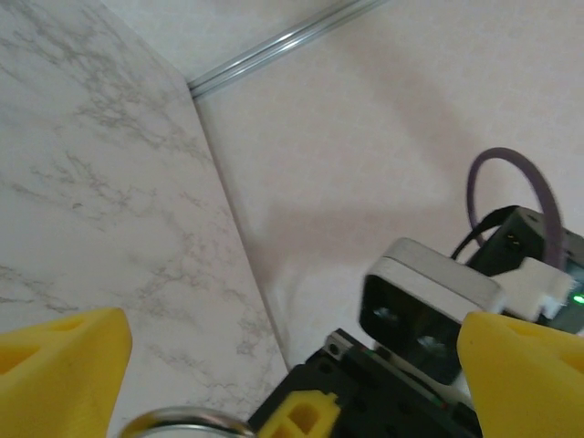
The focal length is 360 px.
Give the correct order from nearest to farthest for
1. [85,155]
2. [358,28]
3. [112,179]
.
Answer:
[85,155] → [112,179] → [358,28]

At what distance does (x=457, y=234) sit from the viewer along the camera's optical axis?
70.1cm

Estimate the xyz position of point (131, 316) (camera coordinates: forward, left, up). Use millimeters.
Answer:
(364, 163, -101)

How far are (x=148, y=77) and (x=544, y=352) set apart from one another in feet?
2.315

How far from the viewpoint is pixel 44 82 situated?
1.246ft

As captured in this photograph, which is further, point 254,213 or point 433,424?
point 254,213

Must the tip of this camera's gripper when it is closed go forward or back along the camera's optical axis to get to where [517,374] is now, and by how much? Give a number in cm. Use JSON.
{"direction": "back", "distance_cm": 2.3}

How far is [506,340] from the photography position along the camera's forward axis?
0.076 meters

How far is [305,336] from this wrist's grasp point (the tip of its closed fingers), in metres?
0.695

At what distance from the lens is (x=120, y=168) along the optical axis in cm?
45.0

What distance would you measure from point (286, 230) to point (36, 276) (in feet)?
1.773

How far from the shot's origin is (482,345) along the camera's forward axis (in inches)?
3.34

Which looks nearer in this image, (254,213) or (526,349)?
(526,349)

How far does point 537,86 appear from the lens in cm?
69.3

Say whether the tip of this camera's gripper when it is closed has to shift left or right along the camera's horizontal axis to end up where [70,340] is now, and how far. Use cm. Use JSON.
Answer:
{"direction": "left", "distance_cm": 4.7}

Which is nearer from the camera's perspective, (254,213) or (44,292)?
(44,292)

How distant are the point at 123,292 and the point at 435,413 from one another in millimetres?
322

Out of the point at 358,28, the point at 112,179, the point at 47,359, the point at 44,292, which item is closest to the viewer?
the point at 47,359

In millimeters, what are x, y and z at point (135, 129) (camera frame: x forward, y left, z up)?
(525, 229, 130)

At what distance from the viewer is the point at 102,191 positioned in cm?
39.9

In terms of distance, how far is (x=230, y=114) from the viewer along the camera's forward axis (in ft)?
2.795

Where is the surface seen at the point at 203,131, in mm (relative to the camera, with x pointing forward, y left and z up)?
(865, 211, 208)

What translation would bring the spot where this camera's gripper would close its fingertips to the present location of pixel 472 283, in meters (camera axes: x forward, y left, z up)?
(0.022, -0.059, 0.008)

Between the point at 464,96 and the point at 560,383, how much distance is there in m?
0.781

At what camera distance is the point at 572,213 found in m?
0.659

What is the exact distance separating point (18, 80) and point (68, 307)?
231mm

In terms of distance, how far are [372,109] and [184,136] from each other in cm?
39.6
